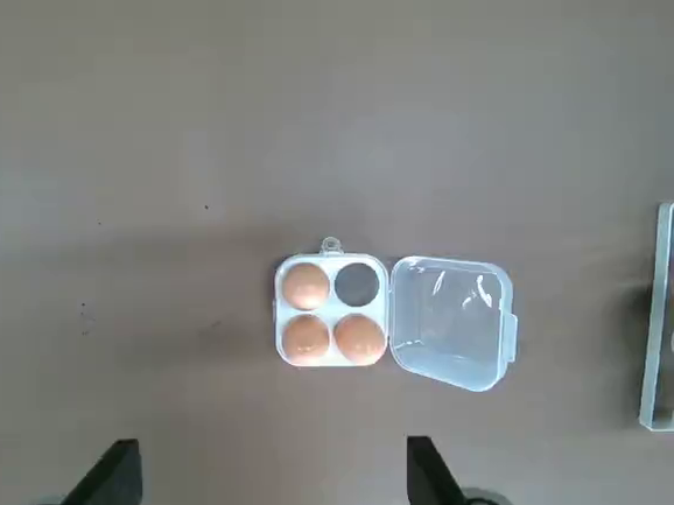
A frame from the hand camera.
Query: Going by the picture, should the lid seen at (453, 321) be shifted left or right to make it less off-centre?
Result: left
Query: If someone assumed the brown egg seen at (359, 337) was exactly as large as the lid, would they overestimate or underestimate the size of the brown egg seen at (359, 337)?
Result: overestimate
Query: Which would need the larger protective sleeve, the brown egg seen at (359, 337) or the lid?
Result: the lid
